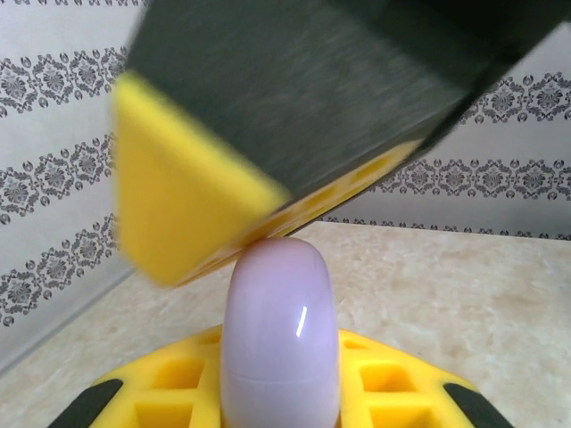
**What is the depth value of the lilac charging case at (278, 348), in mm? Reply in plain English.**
The z-distance from the camera to the lilac charging case at (278, 348) is 55 mm.

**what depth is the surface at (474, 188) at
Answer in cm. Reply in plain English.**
From the viewpoint of this photo, the surface at (474, 188) is 62.0 cm away.

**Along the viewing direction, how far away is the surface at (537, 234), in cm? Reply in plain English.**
The camera sees the surface at (537, 234) at a depth of 60.9 cm.

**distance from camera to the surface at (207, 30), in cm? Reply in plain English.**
Relative to the camera, the surface at (207, 30) sits at a depth of 5.3 cm.

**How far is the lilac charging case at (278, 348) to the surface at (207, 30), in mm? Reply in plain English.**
A string stretched from the lilac charging case at (278, 348) to the surface at (207, 30) would measure 50 mm.

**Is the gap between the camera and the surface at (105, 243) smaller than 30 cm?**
nope

